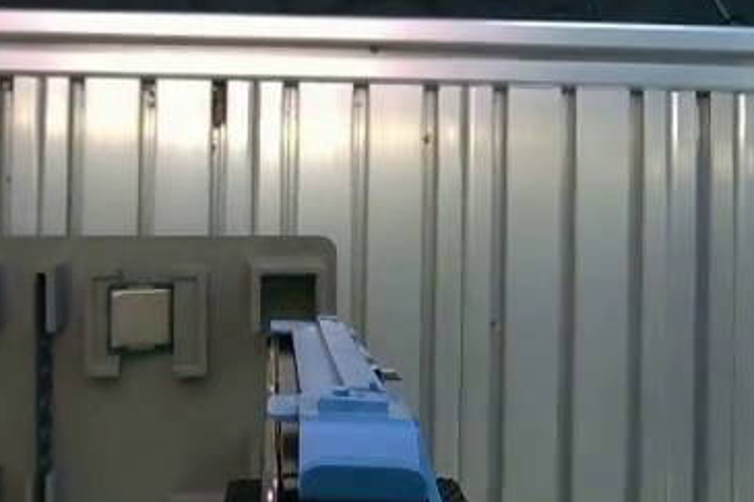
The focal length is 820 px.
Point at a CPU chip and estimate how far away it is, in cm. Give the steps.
Pixel: (141, 321)
Edge pixels: (140, 286), (140, 350)
Size in the image = 350 - 286 = 64 px
True size ≈ 3.4 cm
Depth = focal length × true size / size in the image = 820 × 3.4 / 64 = 43.6 cm
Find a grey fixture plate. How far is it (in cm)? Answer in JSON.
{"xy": [162, 447], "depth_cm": 44.8}
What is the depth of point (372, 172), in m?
0.47
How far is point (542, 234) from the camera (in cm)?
46.7
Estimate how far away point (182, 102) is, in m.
0.46
